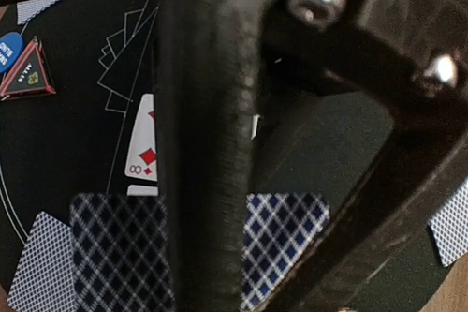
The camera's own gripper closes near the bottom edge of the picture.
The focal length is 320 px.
Relative to my fingertips, how far to the side is the dark triangular marker at [27, 80]?
=> 161 millimeters left, approximately.
Report the distance the dark triangular marker at [27, 80] lies ahead of the fingertips along the gripper's heading.
=> About 183 millimeters.
